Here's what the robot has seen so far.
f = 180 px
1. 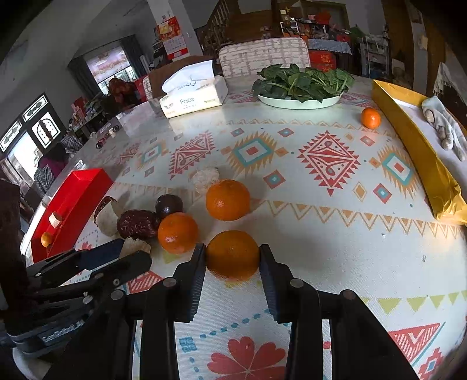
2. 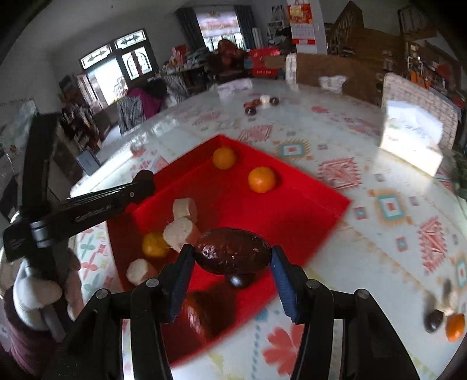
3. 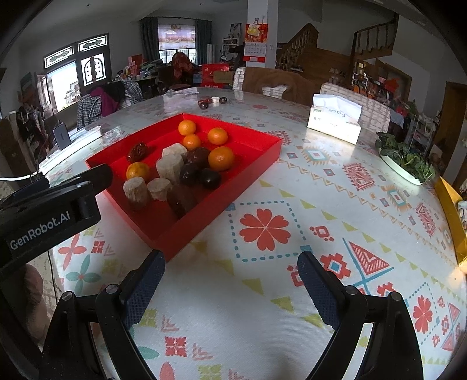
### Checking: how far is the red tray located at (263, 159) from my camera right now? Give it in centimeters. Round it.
23 cm

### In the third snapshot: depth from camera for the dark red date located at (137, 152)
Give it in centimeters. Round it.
26 cm

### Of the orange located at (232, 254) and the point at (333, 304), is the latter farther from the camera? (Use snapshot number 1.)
no

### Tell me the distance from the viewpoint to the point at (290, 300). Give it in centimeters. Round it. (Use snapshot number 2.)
7 cm

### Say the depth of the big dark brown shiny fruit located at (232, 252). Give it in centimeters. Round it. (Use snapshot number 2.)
10 cm

